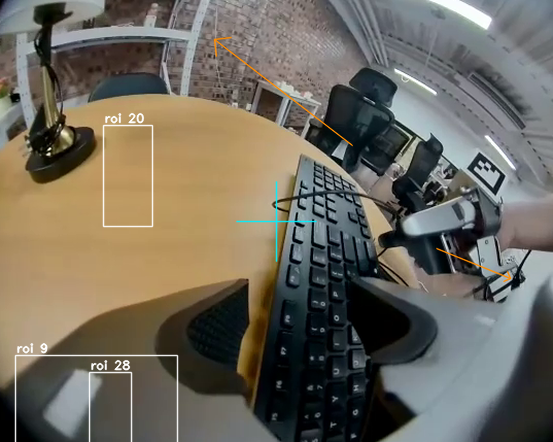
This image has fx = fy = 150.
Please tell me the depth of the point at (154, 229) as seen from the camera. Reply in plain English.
Depth: 141 mm.
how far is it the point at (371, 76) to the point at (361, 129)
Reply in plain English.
Somewhere around 395 mm.
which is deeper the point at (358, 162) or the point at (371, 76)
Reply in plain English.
The point at (358, 162), it's more distant.
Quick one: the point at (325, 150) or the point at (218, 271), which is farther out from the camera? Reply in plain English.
The point at (325, 150) is further away.
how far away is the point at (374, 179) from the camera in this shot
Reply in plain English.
Maybe 2443 mm.
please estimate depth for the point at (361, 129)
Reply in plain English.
945 mm from the camera.
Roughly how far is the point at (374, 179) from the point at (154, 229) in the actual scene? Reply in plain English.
About 3086 mm apart.
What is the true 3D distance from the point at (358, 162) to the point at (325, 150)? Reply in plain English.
Around 338 mm.
